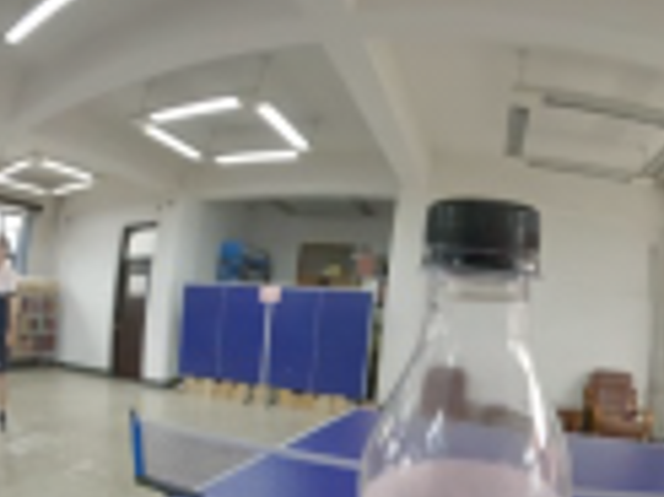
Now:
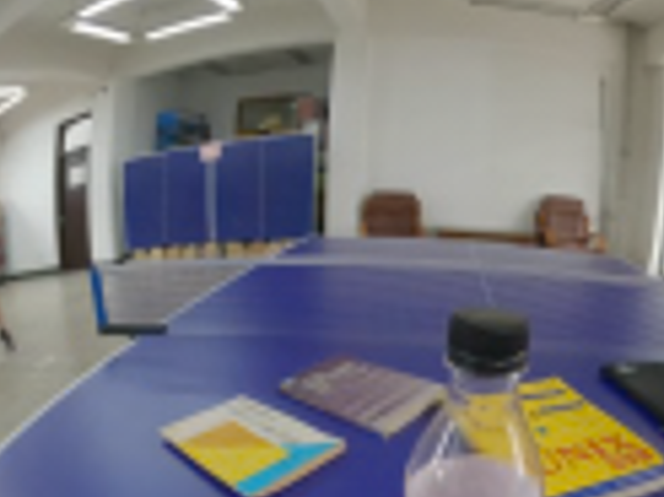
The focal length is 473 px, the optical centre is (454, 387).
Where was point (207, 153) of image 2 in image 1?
[267, 294]
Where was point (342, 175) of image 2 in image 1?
[396, 338]
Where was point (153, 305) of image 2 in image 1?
[193, 464]
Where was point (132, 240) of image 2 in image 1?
[184, 366]
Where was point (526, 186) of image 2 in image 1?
[576, 360]
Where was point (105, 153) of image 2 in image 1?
[167, 270]
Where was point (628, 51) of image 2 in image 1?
out of view
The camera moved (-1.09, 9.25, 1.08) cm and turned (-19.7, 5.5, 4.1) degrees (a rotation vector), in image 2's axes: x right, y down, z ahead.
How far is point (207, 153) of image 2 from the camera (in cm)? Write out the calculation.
Same point in image 1: (267, 294)
Lens distortion: too large to triangulate
Depth by eye ≈ 494.0 cm
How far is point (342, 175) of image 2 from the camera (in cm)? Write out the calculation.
Same point in image 1: (396, 338)
Lens distortion: too large to triangulate
Depth by eye ≈ 515.4 cm
